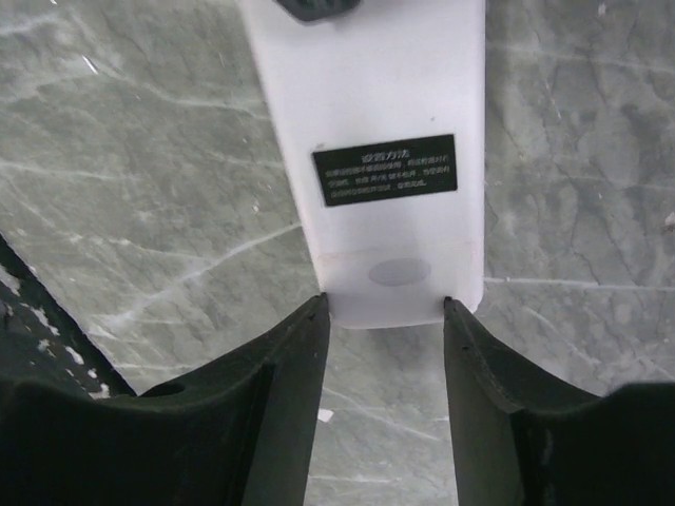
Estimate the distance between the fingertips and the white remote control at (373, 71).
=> about 7.3 centimeters
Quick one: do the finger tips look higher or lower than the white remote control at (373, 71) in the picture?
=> lower
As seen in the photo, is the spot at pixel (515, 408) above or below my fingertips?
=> below
